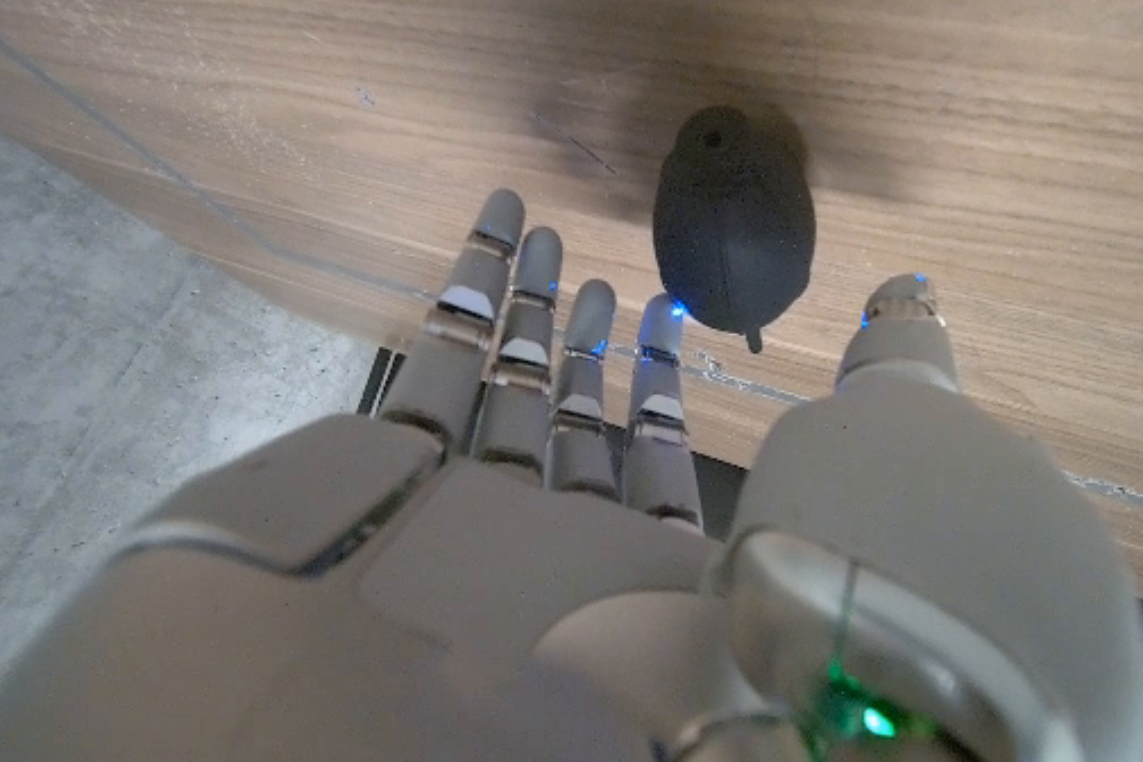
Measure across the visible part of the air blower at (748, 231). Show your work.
True span: about 4.8 cm
Opposite edges: (659, 182), (809, 266)
Apparent span = sqrt((809 - 659)^2 + (266 - 182)^2) = 172 px
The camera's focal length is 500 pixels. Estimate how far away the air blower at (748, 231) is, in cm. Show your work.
Distance = focal length * true span / apparent span = 500 * 4.8 / 172 = 14.0 cm
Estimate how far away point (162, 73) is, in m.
0.25
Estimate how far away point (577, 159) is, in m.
0.20
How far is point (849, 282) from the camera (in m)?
0.21
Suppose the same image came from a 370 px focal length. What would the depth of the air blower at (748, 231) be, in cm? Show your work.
Distance = focal length * true span / apparent span = 370 * 4.8 / 172 = 10.3 cm
